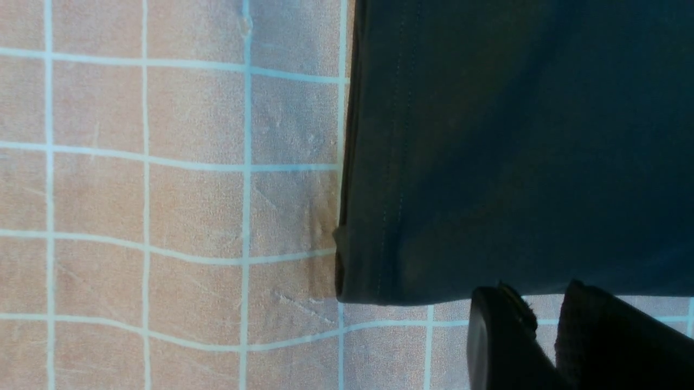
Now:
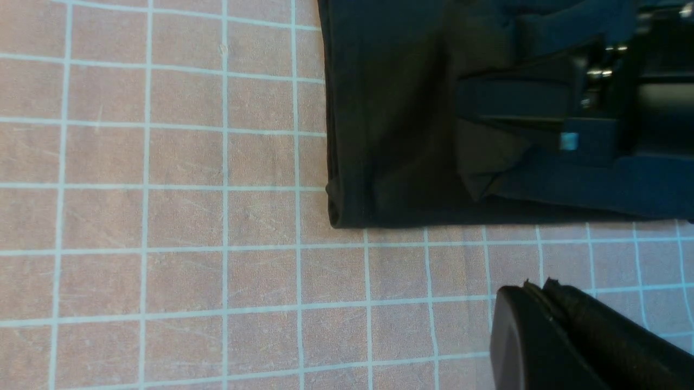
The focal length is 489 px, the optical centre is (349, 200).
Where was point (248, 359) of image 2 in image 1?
out of view
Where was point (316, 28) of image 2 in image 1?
out of view
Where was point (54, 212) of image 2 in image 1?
[38, 270]
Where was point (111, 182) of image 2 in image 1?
[106, 232]
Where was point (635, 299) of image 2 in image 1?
out of view
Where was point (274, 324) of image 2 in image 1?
out of view
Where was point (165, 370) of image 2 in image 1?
out of view
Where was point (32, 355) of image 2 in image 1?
out of view
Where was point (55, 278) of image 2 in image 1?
[49, 349]
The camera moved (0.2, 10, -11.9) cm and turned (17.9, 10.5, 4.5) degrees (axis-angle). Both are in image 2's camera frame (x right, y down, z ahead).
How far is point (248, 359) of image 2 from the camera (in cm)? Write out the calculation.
Same point in image 1: out of view, so can't triangulate
Estimated depth ≈ 30.8 cm
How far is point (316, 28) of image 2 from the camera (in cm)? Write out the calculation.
Same point in image 1: out of view, so can't triangulate
Estimated depth ≈ 35.5 cm
